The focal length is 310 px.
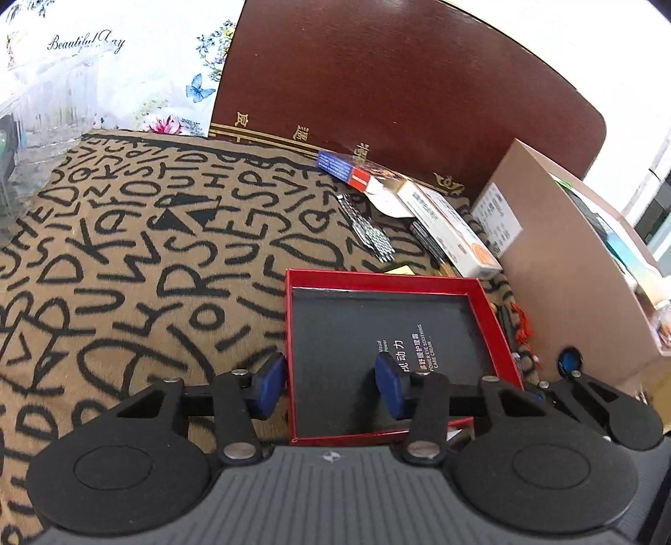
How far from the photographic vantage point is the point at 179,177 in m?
0.264

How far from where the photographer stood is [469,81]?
271 mm

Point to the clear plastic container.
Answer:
[37,108]

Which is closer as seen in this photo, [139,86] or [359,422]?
[359,422]

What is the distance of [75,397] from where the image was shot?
0.390 ft

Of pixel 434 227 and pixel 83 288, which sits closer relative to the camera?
pixel 83 288

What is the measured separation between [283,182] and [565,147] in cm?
37.1

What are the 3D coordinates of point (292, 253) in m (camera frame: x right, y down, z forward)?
(-0.029, -0.024, 0.237)

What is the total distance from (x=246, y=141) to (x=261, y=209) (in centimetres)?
14.5

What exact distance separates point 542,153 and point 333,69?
284 millimetres

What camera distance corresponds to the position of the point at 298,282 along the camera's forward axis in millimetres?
178

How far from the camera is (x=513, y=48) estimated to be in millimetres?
229

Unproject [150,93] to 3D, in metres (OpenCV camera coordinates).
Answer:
(-0.226, -0.241, 0.289)

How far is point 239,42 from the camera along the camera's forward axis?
0.257 m

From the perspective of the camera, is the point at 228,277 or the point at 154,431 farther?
the point at 228,277

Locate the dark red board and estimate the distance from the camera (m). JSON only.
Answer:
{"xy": [402, 83], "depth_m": 0.286}

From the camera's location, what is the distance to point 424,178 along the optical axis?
36.7cm

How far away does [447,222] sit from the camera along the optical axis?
10.11 inches

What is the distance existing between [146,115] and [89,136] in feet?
0.269
